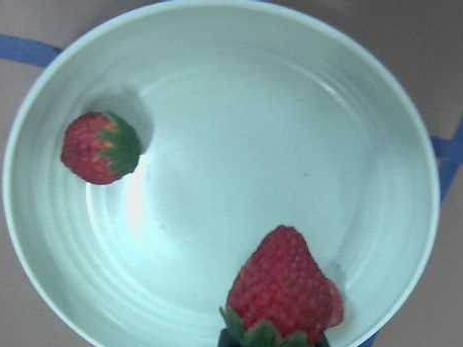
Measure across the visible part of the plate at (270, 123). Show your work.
True size ~ 18.9 cm
Edges: (6, 214), (431, 153)
Size in pixels = sqrt((431 - 6)**2 + (214 - 153)**2) = 429 px
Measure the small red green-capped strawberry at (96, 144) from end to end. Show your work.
True size ~ 3.2 cm
Edges: (68, 125), (133, 169)
Size in pixels = sqrt((133 - 68)**2 + (169 - 125)**2) = 78 px
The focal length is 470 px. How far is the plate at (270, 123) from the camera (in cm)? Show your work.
Depth = focal length * true size / size in pixels = 470 * 18.9 / 429 = 20.7 cm
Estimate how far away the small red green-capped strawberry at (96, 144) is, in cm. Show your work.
Depth = focal length * true size / size in pixels = 470 * 3.2 / 78 = 19.3 cm
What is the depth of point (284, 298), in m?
0.139
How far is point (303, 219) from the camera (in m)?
0.241
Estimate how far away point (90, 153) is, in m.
0.196
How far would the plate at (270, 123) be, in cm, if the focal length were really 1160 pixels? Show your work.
Depth = focal length * true size / size in pixels = 1160 * 18.9 / 429 = 51.1 cm
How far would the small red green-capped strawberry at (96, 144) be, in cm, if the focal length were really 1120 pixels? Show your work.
Depth = focal length * true size / size in pixels = 1120 * 3.2 / 78 = 45.9 cm
